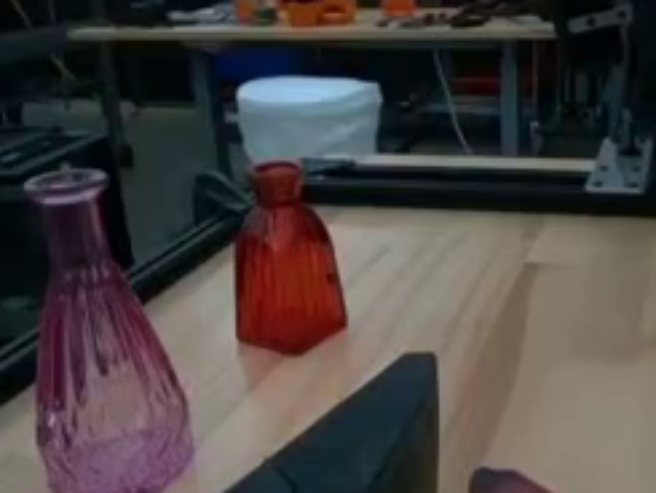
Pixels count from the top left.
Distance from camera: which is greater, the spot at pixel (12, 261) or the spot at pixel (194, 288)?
the spot at pixel (12, 261)
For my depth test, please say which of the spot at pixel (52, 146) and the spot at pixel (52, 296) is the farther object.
the spot at pixel (52, 146)
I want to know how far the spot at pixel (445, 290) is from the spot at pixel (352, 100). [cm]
~199 cm
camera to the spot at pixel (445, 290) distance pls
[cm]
~62 cm
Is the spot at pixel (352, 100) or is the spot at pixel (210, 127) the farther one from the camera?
the spot at pixel (210, 127)
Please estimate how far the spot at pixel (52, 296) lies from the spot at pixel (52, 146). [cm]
~222 cm
